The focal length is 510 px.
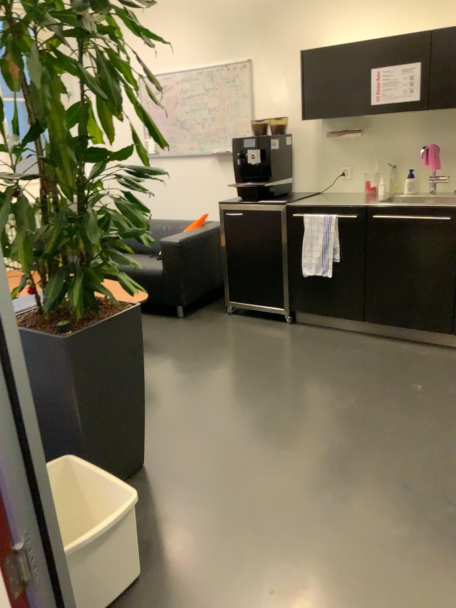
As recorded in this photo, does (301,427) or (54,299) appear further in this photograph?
(301,427)

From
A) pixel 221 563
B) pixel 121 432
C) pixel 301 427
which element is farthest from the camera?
pixel 301 427

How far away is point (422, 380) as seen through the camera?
111 inches

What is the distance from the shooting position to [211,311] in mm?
4246

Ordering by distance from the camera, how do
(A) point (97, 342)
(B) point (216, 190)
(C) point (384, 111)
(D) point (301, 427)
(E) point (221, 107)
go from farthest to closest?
(B) point (216, 190), (E) point (221, 107), (C) point (384, 111), (D) point (301, 427), (A) point (97, 342)

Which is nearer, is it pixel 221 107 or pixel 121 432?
pixel 121 432

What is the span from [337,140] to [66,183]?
102 inches

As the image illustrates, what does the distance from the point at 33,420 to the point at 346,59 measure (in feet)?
9.87

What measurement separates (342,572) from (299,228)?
228 cm

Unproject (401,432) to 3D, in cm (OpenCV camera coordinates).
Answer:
(81, 63, 235)

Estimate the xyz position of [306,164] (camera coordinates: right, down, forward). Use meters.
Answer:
(0.62, -1.05, 3.98)

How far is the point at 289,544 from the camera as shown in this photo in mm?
1753

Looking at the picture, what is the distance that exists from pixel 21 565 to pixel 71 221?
104cm

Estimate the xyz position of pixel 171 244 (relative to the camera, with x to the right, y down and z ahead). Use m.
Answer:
(-0.44, -0.41, 3.98)

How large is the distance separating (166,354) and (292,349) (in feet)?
2.78

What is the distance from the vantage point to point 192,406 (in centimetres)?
272

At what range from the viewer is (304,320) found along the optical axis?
12.2ft

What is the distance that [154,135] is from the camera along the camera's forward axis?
179cm

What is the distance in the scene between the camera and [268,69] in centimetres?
391

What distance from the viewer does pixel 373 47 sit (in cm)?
315

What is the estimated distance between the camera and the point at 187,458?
7.46ft

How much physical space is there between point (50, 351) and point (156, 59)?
3.36m

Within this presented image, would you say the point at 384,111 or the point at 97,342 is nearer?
the point at 97,342
